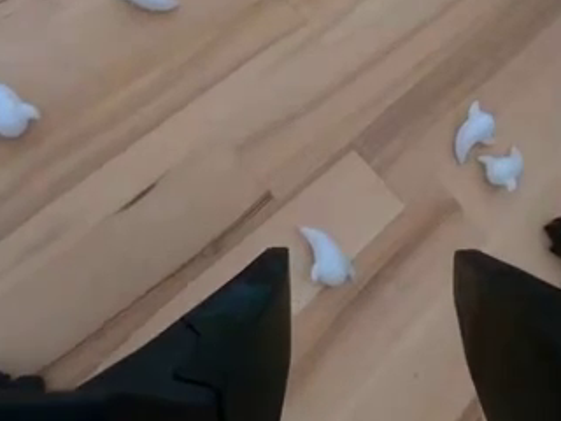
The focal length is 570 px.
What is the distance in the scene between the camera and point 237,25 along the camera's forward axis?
1.006 feet

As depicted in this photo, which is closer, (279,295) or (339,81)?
(279,295)

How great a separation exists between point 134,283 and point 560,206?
0.784ft

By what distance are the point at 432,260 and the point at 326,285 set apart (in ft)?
0.195

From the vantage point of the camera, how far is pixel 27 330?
254 millimetres

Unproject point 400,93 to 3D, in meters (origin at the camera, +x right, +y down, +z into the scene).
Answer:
(0.069, -0.067, 0.317)

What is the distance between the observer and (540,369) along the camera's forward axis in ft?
0.234

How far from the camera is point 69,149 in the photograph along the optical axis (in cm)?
27.5

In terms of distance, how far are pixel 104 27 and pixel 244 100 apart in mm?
79

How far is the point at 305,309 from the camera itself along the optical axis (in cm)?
27.9

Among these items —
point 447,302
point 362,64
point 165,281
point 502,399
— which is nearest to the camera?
point 502,399

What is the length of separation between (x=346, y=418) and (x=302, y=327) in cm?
4.7

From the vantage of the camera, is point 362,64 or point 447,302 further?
point 362,64

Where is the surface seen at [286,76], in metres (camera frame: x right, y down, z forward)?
(0.004, -0.073, 0.305)

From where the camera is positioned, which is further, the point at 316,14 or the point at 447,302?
the point at 316,14

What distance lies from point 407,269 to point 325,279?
0.046 meters

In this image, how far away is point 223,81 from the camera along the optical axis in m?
0.297

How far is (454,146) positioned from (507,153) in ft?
0.113

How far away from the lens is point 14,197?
0.871 ft

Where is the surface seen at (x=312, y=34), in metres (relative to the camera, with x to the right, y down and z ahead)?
(0.019, -0.099, 0.314)

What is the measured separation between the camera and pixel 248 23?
1.010 ft

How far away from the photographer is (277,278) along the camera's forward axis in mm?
93

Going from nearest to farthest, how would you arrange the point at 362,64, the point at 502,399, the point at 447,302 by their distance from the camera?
the point at 502,399
the point at 447,302
the point at 362,64
